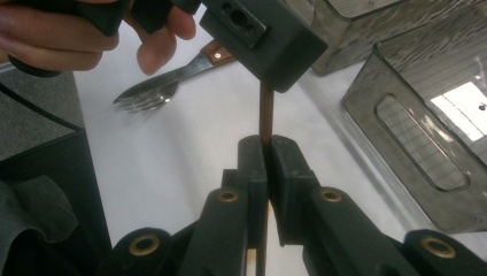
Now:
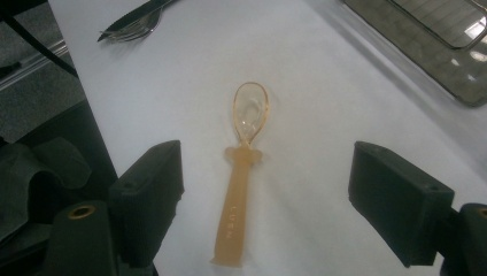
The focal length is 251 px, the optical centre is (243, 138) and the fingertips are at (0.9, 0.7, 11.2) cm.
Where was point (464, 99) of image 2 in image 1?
[439, 225]
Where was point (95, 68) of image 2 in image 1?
[106, 130]
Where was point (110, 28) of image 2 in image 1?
[126, 93]
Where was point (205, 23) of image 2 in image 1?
[219, 104]
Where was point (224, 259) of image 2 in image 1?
out of view
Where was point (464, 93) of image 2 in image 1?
[439, 219]
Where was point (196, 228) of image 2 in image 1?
out of view
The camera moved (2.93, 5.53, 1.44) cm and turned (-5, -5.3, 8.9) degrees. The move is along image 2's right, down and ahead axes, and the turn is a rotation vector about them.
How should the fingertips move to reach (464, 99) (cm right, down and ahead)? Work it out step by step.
Match in image 1: (439, 225)
Lens distortion: small
Without the rotation = (439, 225) rotated by (5, 5.3, -8.9) degrees = (485, 173)
Disparity in y = 173 − 99 = 74 px
Pixels from centre = 173 − 138 = 35 px
Depth = (focal length × move down − pixels from centre × move ahead) / disparity = (251 × 5.53 − 35 × 1.44) / 74 = (1388.03 − 50.4) / 74 = 1337.63 / 74 = 18.1 cm
Right of the camera ≈ 16.2 cm
Down from the camera ≈ -2.8 cm
Offset = (right, down, depth) − fingertips = (16.2, -2.8, 18.1) − (0.9, 0.7, 11.2) = (15.3, -3.5, 6.9) cm
Would closing now pinch that exact spot? no
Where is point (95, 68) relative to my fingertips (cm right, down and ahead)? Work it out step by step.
Match in image 1: (106, 130)
Lens distortion: small
Without the rotation = (106, 130) rotated by (5, 5.3, -8.9) degrees = (133, 128)
Disparity in y = 128 − 68 = 60 px
Pixels from centre = 128 − 138 = -10 px
Depth = (focal length × move down − pixels from centre × move ahead) / disparity = (251 × 5.53 − (-10) × 1.44) / 60 = (1388.03 − (-14.4)) / 60 = 1402.43 / 60 = 23.4 cm
Right of the camera = (x − centre x) × depth / focal length = (95 − 243) × 23.4 / 251 = -13.8 cm
Down from the camera = (y − centre y) × depth / focal length = (68 − 138) × 23.4 / 251 = -6.5 cm
Offset = (right, down, depth) − fingertips = (-13.8, -6.5, 23.4) − (0.9, 0.7, 11.2) = (-14.7, -7.2, 12.2) cm
Would closing now pinch that exact spot? no
